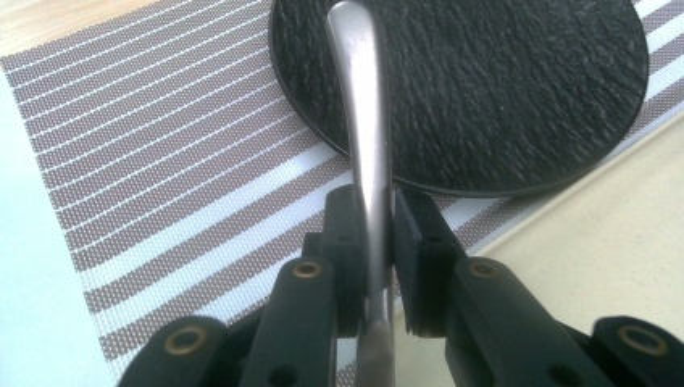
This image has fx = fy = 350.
What's the camera depth reading for the metal utensil handle @ column 360, row 121?
(a) 9.5 cm
(b) 6.3 cm
(c) 14.4 cm
(d) 4.1 cm
Answer: a
Give me the range from the camera to the spot at pixel column 75, row 36.
(a) 5.6 cm
(b) 21.8 cm
(c) 11.0 cm
(d) 2.8 cm
Answer: b
depth from camera for the spot at pixel column 58, row 313
(a) 3.4 cm
(b) 5.7 cm
(c) 9.5 cm
(d) 15.9 cm
Answer: d
From the camera, how far is the spot at pixel column 444, row 58?
(a) 20.4 cm
(b) 9.4 cm
Answer: a
Measure the metal utensil handle @ column 360, row 121 to the spot at pixel column 489, row 279, straight line.
(a) 5.1 cm
(b) 8.2 cm
Answer: a
quick check: the spot at pixel column 489, row 279 or the spot at pixel column 313, row 24 closer to cam?
(a) the spot at pixel column 489, row 279
(b) the spot at pixel column 313, row 24
Answer: a
